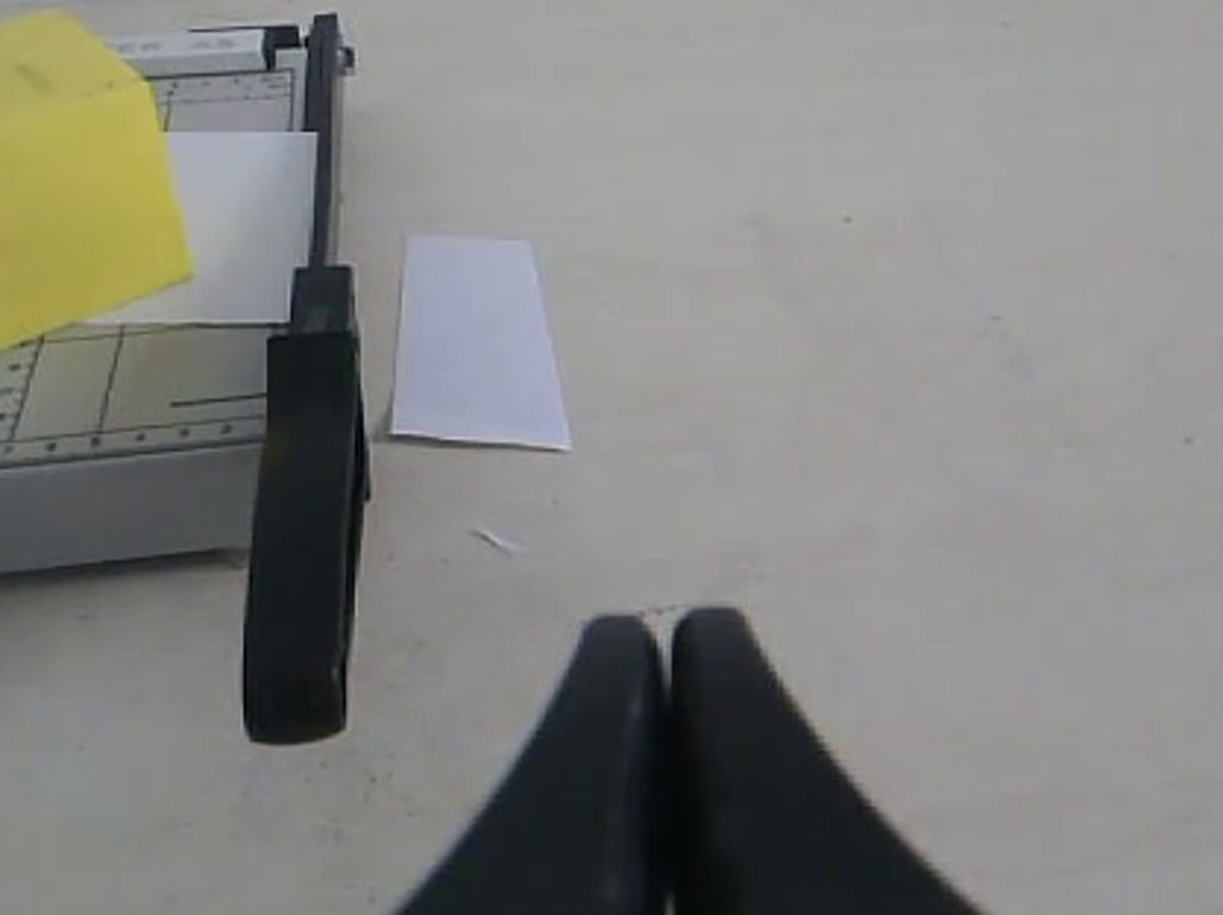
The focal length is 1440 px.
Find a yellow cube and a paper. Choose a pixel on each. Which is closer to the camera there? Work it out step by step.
Yellow cube: at (10, 139), depth: about 35.0 cm
Paper: at (479, 382), depth: about 42.7 cm
Depths: 35.0 < 42.7
Answer: yellow cube
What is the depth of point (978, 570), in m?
0.371
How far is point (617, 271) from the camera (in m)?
0.477
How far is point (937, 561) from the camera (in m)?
0.373
